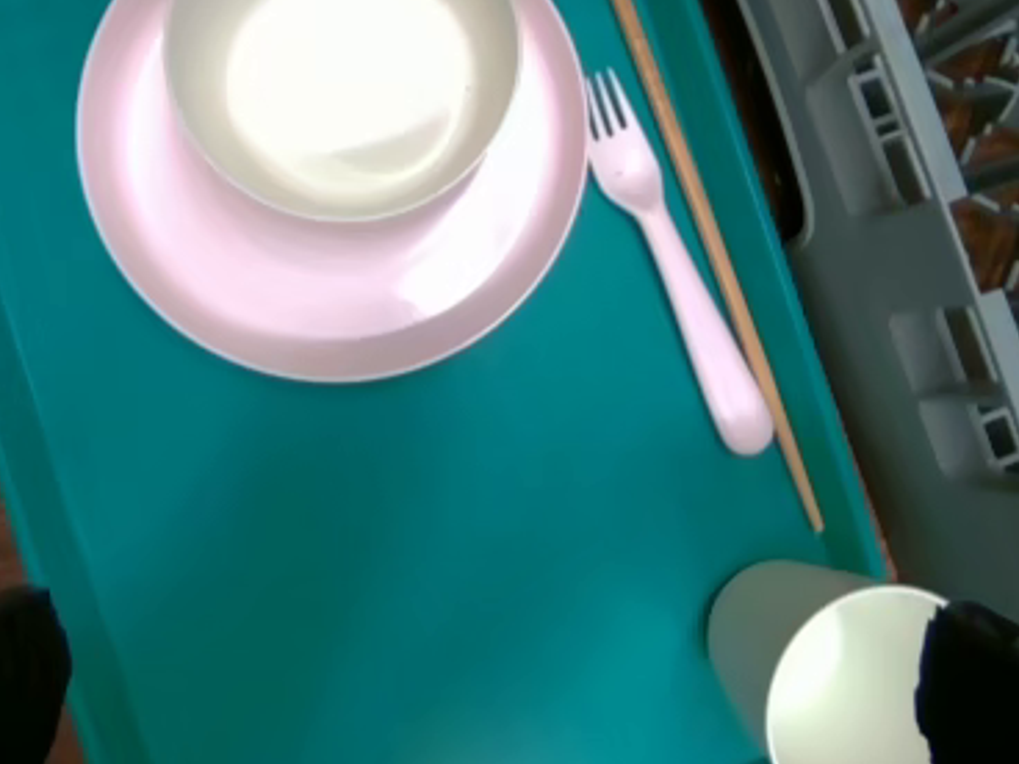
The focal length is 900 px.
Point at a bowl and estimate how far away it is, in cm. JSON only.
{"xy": [341, 12], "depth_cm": 34.4}
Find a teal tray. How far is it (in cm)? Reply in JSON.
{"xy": [386, 574], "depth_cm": 34.3}
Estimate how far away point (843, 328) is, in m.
0.34
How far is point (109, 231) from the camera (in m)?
0.32
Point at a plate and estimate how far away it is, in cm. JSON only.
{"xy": [317, 300], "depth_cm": 34.0}
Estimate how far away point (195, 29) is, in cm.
31.8
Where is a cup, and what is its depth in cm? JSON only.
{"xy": [815, 632], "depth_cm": 27.2}
